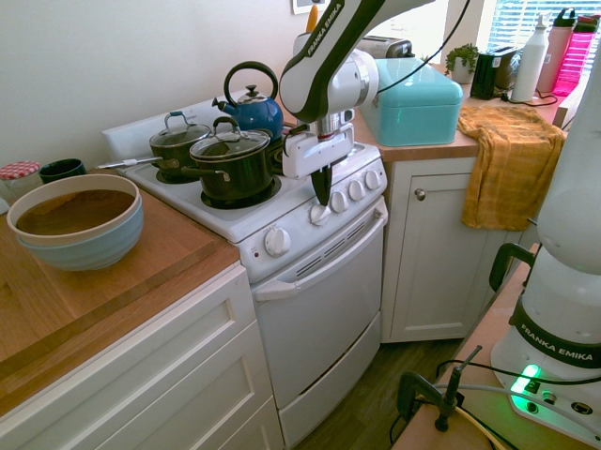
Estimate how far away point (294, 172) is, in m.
0.723
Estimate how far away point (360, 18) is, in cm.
46.5
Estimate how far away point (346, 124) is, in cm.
78.0
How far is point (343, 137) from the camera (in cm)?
80.6
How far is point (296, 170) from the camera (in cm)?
72.2
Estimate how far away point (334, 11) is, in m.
0.484
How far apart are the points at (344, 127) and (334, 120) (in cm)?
5.9
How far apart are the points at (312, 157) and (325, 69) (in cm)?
23.3
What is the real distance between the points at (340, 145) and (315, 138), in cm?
8.9
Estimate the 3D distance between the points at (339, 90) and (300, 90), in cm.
6.5
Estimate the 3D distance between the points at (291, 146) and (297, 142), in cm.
1.4
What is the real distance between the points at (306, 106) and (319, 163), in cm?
20.3
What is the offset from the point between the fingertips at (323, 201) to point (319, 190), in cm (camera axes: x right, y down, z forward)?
-1.0, -2.1, -2.5
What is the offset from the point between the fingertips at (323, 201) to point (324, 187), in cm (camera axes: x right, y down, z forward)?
0.0, -2.7, -3.1
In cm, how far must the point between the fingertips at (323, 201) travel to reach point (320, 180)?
6.4
